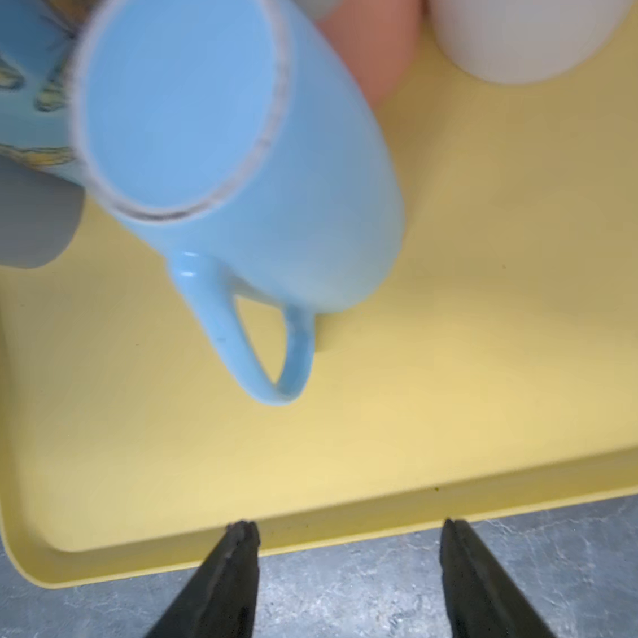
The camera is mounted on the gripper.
Trading the positions of the white mug located at (517, 35) and the light blue mug located at (227, 140), which of them, the light blue mug located at (227, 140) or the white mug located at (517, 35), moves to the left?
Answer:
the white mug
Of the two ends of the x-interval covering the white mug located at (517, 35) and the light blue mug located at (227, 140), which, right or left, is set by the white mug located at (517, 35)?
Answer:
right
Which vertical edge of the frame is not the closest one to the yellow tray located at (585, 348), left or right?
Answer:
left
Using a heat-style depth colormap where near is light and far is dark, would the light blue mug located at (227, 140) or the white mug located at (517, 35) be the darker patch? Answer the white mug located at (517, 35) or the light blue mug located at (227, 140).
Answer:
the white mug
